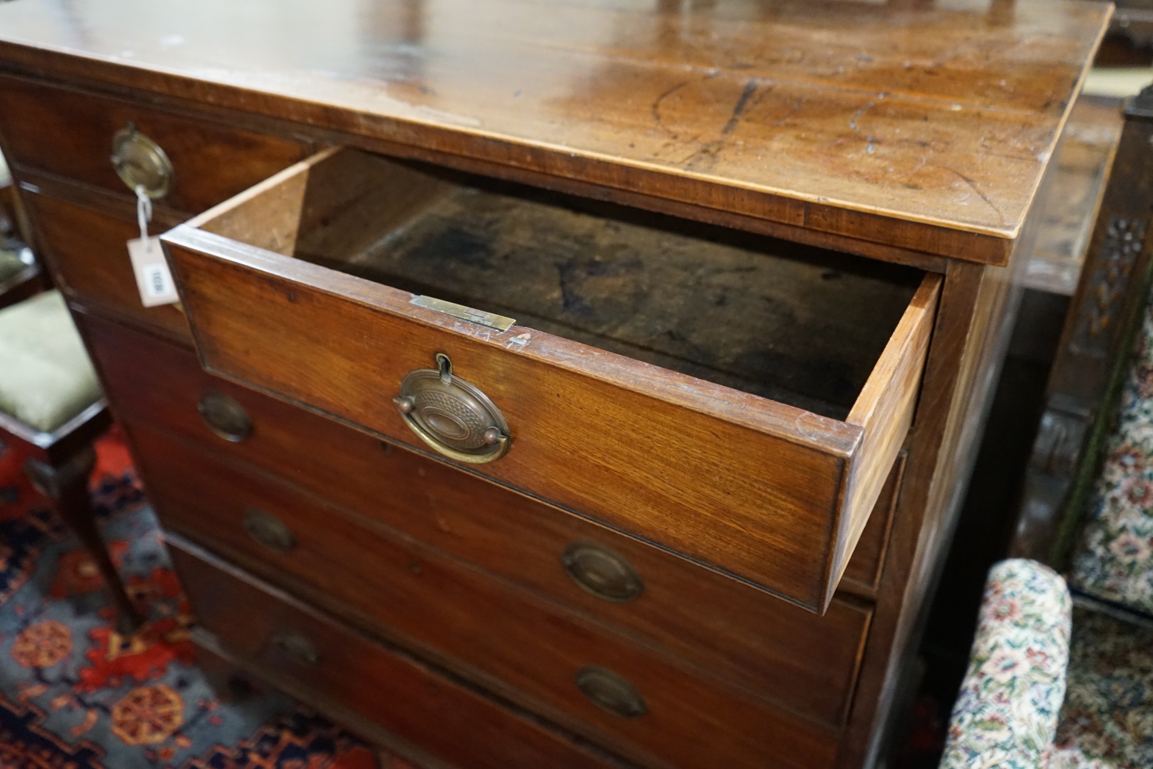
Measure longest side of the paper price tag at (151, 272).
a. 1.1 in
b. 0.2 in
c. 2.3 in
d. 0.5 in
c
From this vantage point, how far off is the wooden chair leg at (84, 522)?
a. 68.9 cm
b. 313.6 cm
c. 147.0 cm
c
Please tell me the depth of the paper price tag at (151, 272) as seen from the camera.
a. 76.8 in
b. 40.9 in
b
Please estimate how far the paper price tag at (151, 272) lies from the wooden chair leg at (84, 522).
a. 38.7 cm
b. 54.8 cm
b
